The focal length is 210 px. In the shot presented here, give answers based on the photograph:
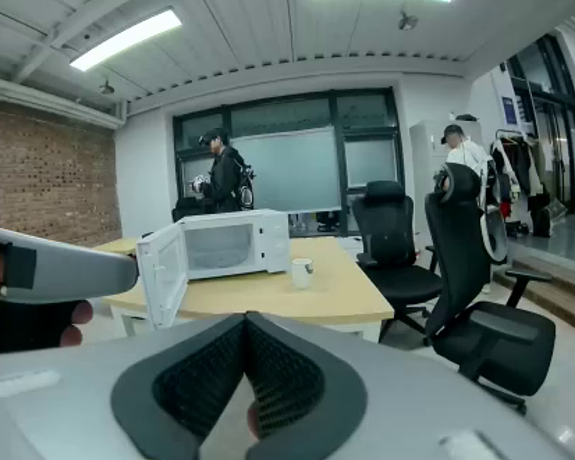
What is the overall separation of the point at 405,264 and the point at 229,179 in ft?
5.371

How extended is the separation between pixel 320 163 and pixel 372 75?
146.0cm

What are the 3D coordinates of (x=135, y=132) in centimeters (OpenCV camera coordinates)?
(-252.6, -165.5, 276.6)

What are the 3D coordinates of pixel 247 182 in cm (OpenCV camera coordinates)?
(-35.8, -42.8, 184.2)

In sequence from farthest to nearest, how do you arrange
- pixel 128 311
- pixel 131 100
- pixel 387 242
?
pixel 131 100 > pixel 387 242 > pixel 128 311

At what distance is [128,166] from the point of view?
2871 mm

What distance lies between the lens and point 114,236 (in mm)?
2959

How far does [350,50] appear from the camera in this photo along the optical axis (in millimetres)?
2243

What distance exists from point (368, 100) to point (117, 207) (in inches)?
180.57

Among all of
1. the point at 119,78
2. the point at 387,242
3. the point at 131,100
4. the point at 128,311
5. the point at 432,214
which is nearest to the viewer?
the point at 128,311

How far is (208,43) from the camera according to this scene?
178.1cm

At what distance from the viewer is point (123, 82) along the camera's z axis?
2.000 meters

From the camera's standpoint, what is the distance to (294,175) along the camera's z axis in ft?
10.126

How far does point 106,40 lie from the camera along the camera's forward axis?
0.931 meters

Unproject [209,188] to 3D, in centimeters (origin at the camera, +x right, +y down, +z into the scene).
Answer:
(-69.3, -37.4, 177.2)

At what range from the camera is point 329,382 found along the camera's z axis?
0.194 feet

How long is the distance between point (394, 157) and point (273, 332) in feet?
11.393

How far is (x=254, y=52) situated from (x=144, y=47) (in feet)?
4.401

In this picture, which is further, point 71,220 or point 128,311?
point 71,220

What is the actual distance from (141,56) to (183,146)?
1.656 metres

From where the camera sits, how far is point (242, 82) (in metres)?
2.514

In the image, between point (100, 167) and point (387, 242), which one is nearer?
point (387, 242)

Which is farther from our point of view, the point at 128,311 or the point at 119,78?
the point at 119,78
